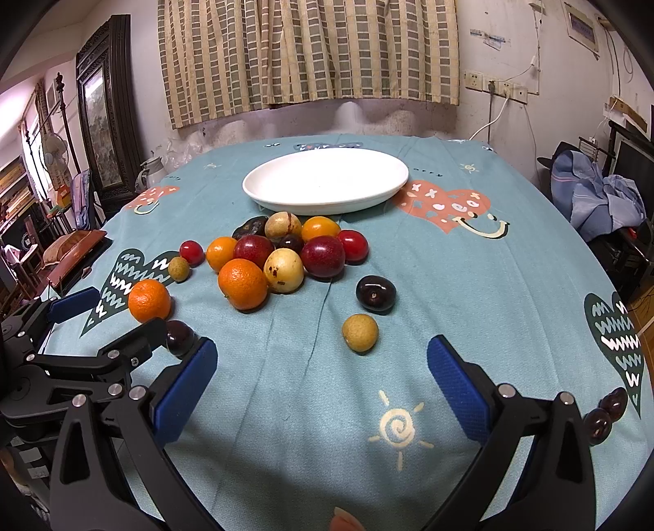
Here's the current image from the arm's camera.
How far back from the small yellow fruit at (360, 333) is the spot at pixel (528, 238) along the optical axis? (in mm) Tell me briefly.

It's 72 mm farther away.

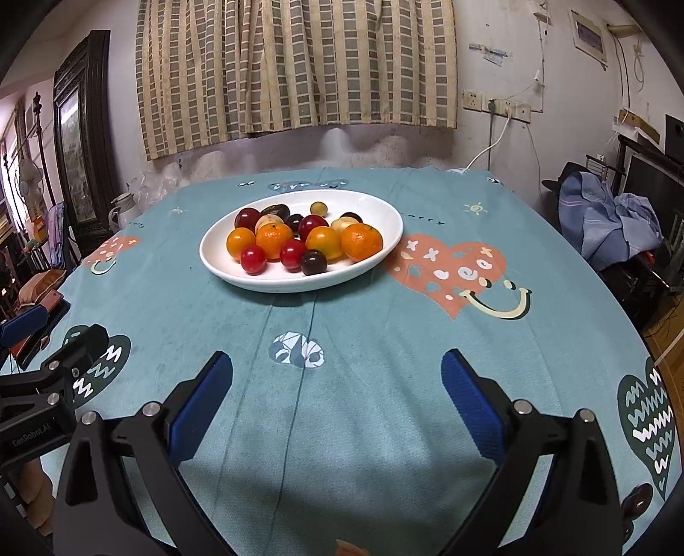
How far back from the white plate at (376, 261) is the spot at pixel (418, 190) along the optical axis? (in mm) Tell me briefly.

It's 220 mm farther away.

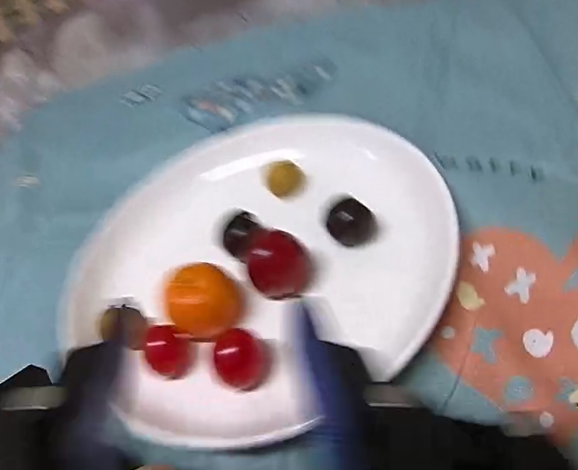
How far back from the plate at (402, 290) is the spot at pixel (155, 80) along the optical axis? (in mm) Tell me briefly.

It's 331 mm farther away.

